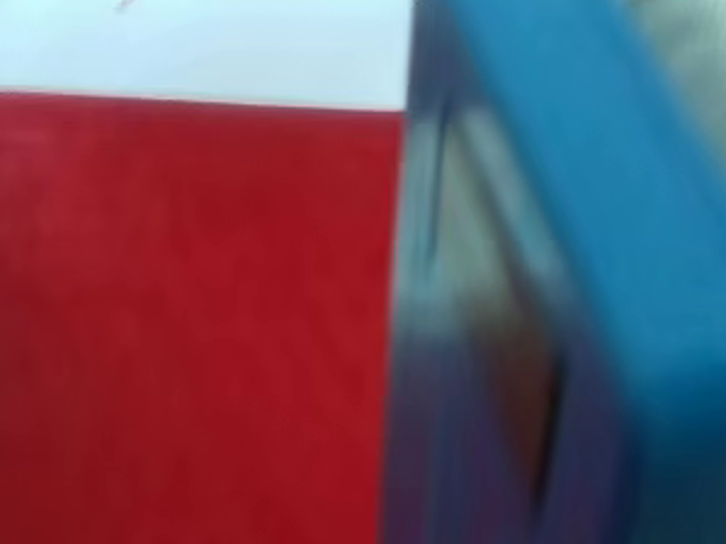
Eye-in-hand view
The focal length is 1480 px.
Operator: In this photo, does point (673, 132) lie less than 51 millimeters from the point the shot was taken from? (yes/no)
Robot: No
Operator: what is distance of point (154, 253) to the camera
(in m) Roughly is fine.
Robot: 0.64 meters
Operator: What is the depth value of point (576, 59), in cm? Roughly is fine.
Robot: 13 centimeters
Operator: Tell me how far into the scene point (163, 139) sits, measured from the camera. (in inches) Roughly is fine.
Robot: 28 inches
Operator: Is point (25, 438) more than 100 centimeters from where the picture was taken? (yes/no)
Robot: No
